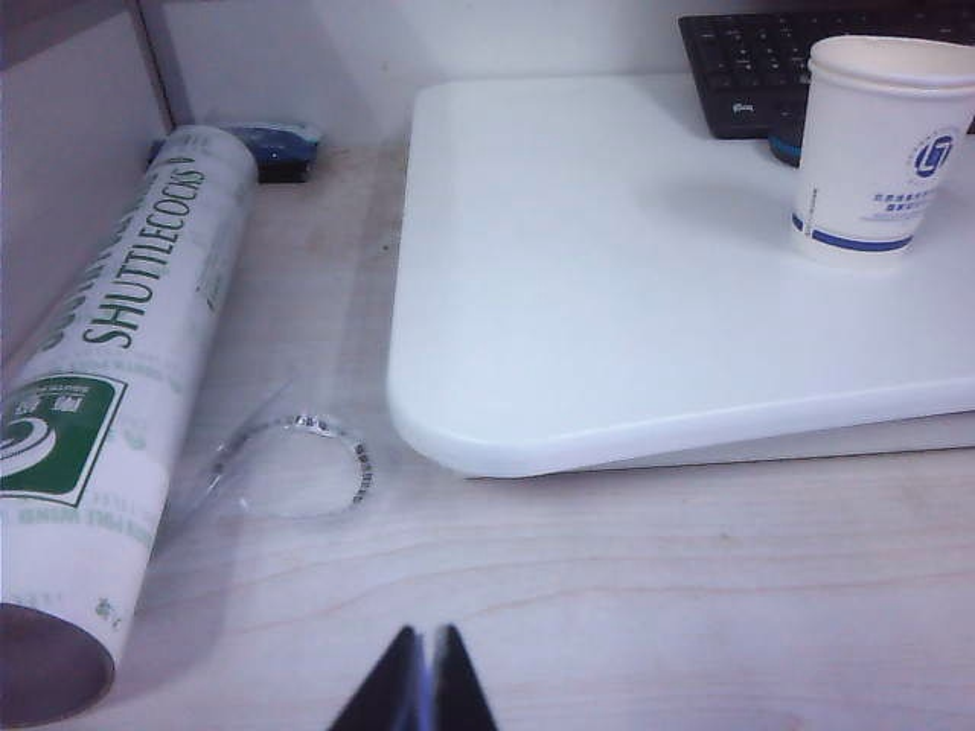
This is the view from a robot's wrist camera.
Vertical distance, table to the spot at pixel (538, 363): 0.053 metres.
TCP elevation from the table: 0.129 metres.
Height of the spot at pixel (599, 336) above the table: 0.053 metres.
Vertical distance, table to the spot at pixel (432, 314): 0.053 metres.
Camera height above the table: 0.216 metres.
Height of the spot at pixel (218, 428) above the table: 0.000 metres.
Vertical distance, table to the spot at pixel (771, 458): 0.000 metres.
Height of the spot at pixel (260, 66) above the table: 0.068 metres.
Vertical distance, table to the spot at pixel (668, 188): 0.054 metres.
